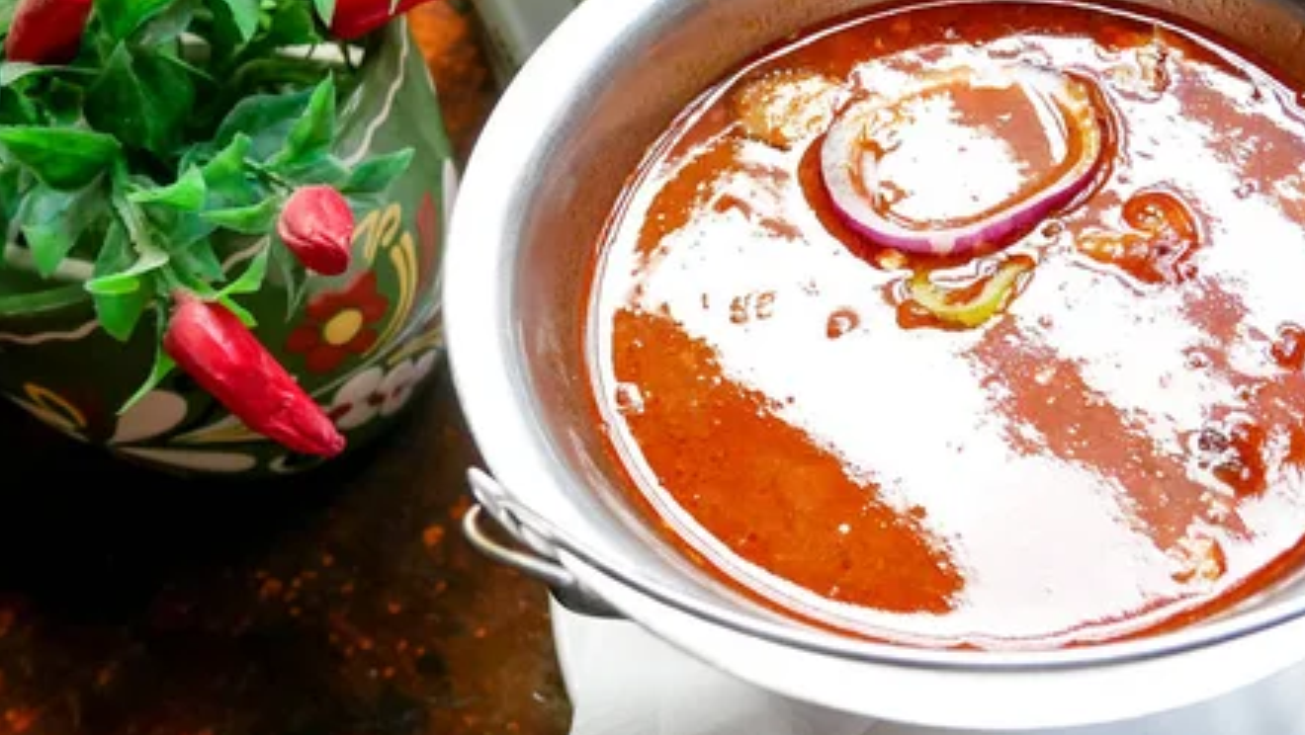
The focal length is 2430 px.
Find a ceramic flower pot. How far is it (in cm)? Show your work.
Pixel: (295, 318)
Edge pixels: (40, 419), (449, 200)
Apparent size = sqrt((449 - 40)**2 + (419 - 200)**2) = 464 px
True size ~ 9.1 cm
Distance = focal length * true size / apparent size = 2430 * 9.1 / 464 = 47.7 cm
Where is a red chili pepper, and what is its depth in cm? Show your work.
Pixel: (247, 377)
Edge pixels: (173, 300), (333, 454)
Apparent size = sqrt((333 - 173)**2 + (454 - 300)**2) = 222 px
True size ~ 3.8 cm
Distance = focal length * true size / apparent size = 2430 * 3.8 / 222 = 41.6 cm
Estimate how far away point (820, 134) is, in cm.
48.5
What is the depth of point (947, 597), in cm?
42.8
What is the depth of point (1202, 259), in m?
0.460
